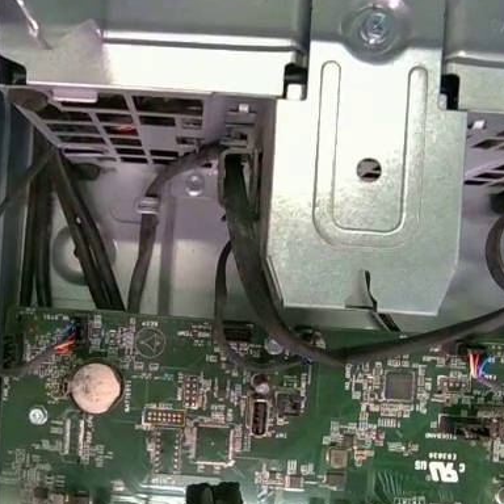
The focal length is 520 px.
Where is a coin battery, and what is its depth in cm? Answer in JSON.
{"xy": [93, 385], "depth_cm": 20.8}
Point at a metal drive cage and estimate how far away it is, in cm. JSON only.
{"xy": [361, 163], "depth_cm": 13.1}
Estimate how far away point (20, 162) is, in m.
0.21
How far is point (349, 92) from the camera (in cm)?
13.0
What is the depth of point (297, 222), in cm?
13.1
